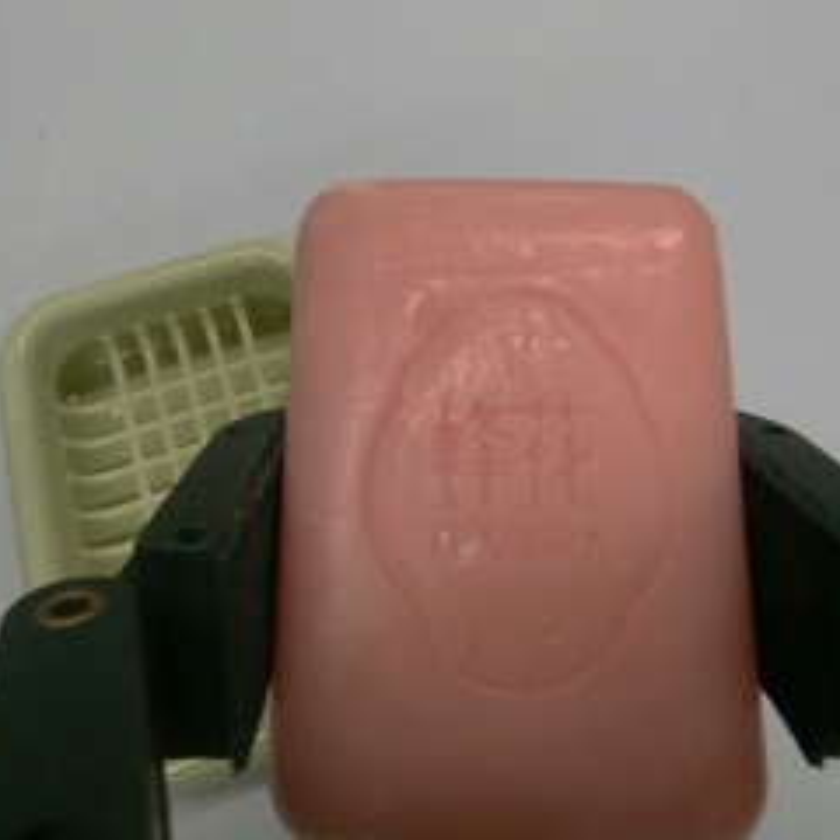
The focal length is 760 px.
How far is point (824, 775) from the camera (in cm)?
17.9
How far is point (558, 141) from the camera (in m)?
0.25
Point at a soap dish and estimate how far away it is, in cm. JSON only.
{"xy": [145, 355], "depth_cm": 20.3}
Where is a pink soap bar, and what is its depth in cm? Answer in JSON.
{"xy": [516, 666], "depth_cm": 6.9}
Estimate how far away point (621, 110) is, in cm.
25.8
